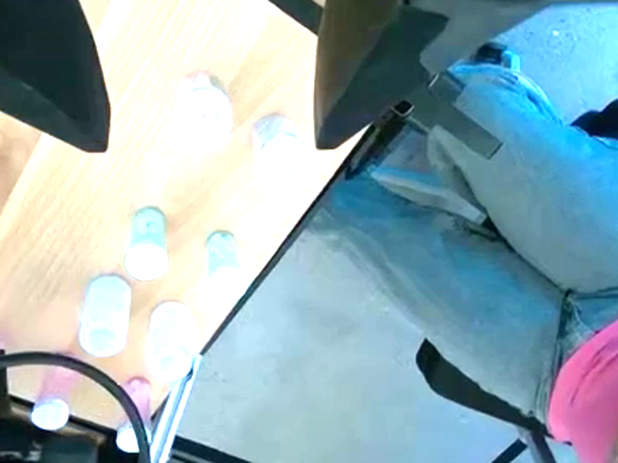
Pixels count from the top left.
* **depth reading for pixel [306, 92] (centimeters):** 39.3
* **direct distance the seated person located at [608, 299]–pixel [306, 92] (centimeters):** 54.1
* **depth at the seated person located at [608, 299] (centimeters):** 73.1
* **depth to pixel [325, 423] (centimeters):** 195.6
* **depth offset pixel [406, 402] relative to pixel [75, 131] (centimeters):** 191.3
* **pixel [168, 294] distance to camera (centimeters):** 45.0
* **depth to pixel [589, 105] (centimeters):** 148.9
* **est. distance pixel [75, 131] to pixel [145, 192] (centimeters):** 32.0
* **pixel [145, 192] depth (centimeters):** 39.9
